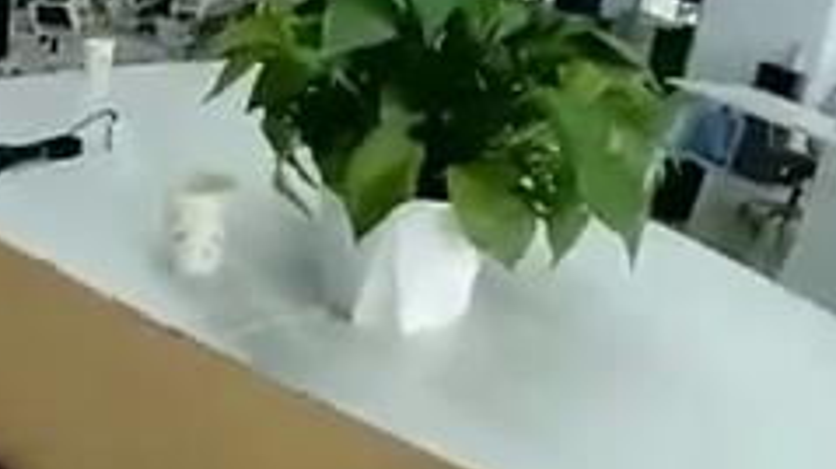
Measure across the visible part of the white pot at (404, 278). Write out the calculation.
True size ≈ 13.2 cm
Opposite edges: (324, 263), (478, 272)
Apparent size = √((478 − 324)² + (272 − 263)²) = 154 px
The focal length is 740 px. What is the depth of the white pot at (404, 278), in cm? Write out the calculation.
Depth = focal length × true size ÷ apparent size = 740 × 13.2 ÷ 154 = 63.4 cm
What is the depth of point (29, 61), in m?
3.868
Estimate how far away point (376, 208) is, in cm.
45.5
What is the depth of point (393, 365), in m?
0.583
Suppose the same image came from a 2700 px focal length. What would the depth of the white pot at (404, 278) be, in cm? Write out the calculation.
Depth = focal length × true size ÷ apparent size = 2700 × 13.2 ÷ 154 = 231.4 cm
